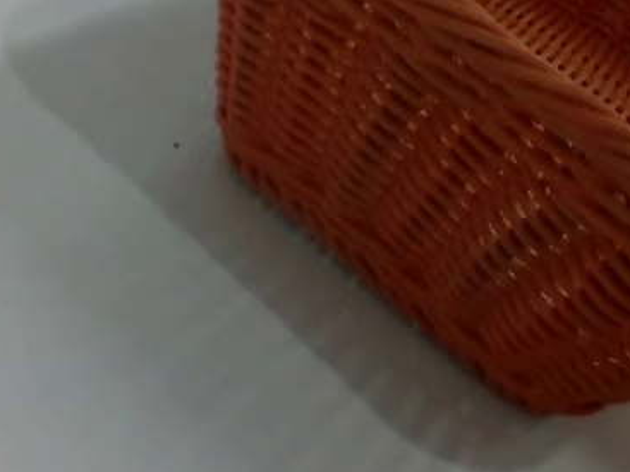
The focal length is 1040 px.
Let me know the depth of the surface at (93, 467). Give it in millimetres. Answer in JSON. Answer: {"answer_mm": 228}
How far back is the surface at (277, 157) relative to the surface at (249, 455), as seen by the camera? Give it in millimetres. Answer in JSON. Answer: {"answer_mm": 46}
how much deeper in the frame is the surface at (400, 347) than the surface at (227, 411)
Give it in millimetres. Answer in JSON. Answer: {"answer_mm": 40}
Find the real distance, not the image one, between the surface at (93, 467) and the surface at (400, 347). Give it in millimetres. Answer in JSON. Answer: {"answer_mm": 99}
